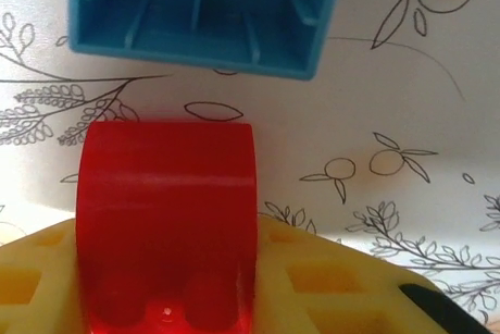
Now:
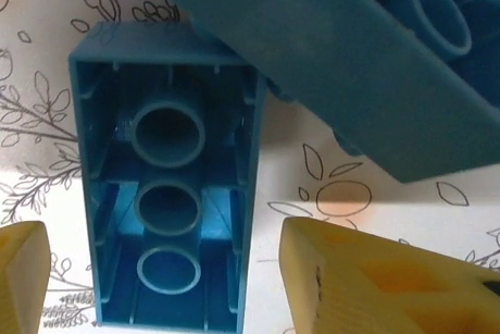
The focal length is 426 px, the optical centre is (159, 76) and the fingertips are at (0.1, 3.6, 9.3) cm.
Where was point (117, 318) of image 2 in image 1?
[109, 41]
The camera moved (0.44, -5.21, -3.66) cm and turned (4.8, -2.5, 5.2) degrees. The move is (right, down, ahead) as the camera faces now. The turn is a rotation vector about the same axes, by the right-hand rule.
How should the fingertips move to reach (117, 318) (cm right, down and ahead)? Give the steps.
Match in image 1: (109, 41)
Lens distortion: small
With the camera's turn undone = (109, 41) rotated by (-4.8, 2.5, -5.2) degrees = (127, 81)
Shift in y = 81 - 318 = -237 px
Pixels from centre = 81 - 76 = 5 px
Depth = (focal length × move down - pixels from centre × move ahead) / shift = (426 × (-5.21) - 5 × (-3.66)) / (-237) = (-2219.46 - (-18.3)) / (-237) = -2201.16 / (-237) = 9.3 cm
Right of the camera = (x - centre x) × depth / focal length = (117 - 159) × 9.3 / 426 = -0.9 cm
Down from the camera = (y - centre y) × depth / focal length = (318 - 76) × 9.3 / 426 = 5.3 cm
From the fingertips = (right, down, depth) - fingertips = (-0.9, 5.3, 9.3) - (0.1, 3.6, 9.3) = (-1.0, 1.7, 0.0) cm
Between the fingers? maybe
